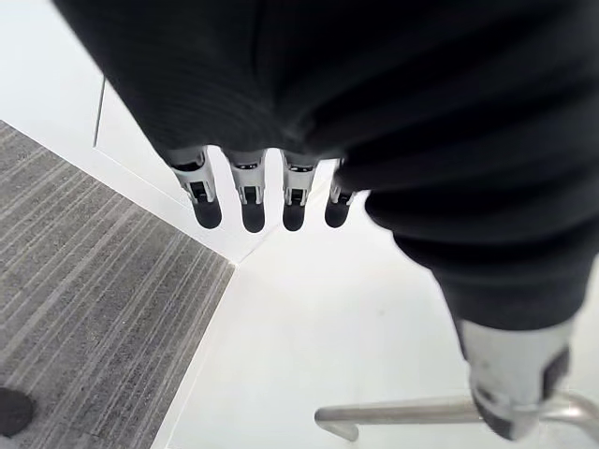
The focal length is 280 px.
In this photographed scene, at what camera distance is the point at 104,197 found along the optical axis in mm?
624

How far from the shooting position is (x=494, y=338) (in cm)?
7.7

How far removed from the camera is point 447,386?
144 mm

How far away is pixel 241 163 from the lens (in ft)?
0.393

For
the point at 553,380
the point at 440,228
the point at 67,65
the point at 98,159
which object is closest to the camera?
the point at 440,228

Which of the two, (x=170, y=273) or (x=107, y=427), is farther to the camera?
(x=170, y=273)

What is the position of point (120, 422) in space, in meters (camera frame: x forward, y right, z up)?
(0.466, -0.303, -0.313)

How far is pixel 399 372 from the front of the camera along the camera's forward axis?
17.2 cm

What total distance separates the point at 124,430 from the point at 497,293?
0.609 meters

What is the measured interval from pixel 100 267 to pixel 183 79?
62.8 centimetres

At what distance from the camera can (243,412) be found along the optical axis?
308 millimetres

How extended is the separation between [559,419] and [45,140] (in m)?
0.833

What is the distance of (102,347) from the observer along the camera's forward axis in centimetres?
49.9

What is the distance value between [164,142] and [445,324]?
0.545ft

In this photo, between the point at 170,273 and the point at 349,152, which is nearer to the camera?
the point at 349,152

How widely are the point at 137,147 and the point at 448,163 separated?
61.8 cm

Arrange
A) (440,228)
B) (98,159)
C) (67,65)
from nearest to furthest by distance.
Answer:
1. (440,228)
2. (67,65)
3. (98,159)

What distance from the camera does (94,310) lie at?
0.519 metres

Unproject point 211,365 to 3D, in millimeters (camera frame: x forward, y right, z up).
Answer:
(470, -153, -220)

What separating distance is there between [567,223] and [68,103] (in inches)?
26.66

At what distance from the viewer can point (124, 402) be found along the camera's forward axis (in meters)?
0.481

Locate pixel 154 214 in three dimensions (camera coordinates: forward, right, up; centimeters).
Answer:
(67.9, -35.7, 4.3)

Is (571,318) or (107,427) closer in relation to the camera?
(571,318)
